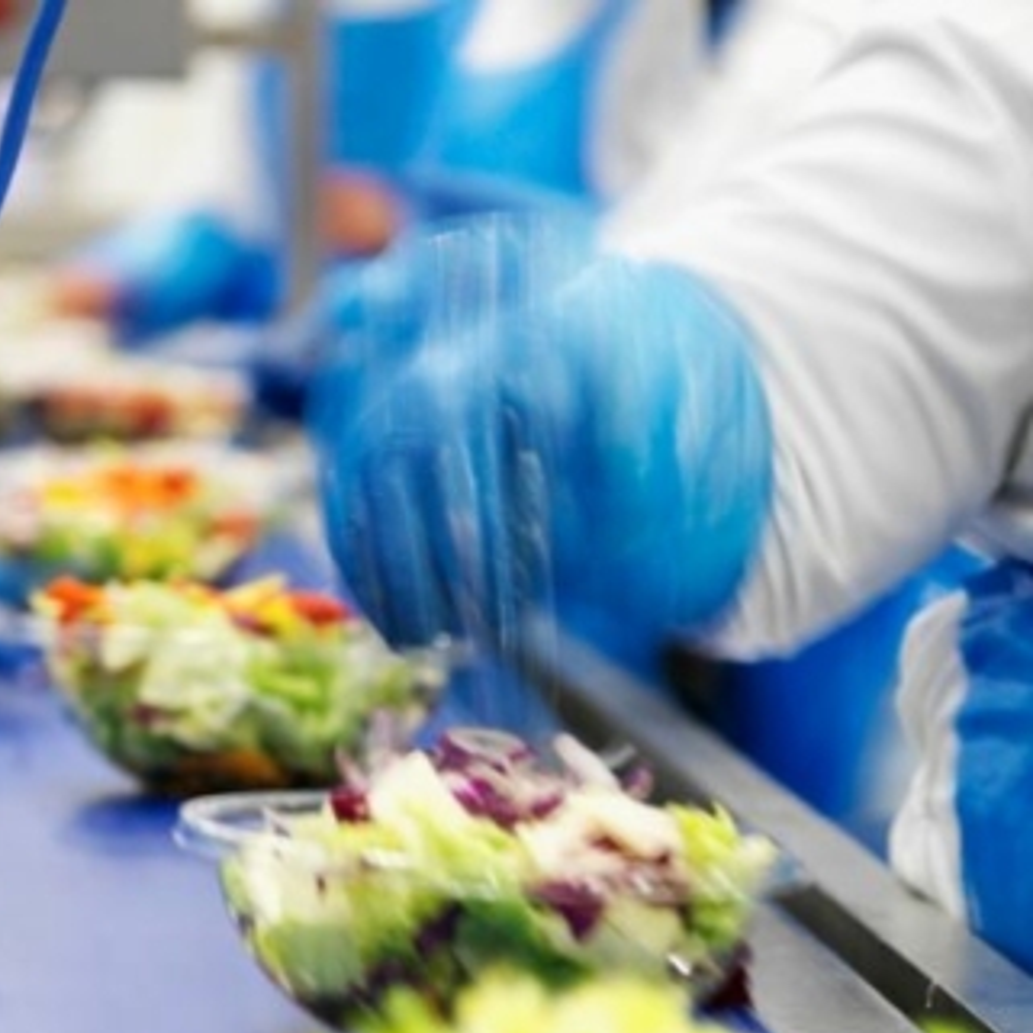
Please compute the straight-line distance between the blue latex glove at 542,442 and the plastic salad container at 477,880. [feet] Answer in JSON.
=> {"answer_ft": 0.8}
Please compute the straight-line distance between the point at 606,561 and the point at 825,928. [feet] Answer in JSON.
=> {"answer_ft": 0.5}
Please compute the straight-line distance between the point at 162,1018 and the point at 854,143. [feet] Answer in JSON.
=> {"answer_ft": 1.2}
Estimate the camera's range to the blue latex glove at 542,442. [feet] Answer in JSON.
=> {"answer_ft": 4.6}
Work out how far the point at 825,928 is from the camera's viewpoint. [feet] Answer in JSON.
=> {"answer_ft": 4.7}
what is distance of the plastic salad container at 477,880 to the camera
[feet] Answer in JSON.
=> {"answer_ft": 3.9}
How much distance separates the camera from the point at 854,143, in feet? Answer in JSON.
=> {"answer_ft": 4.6}
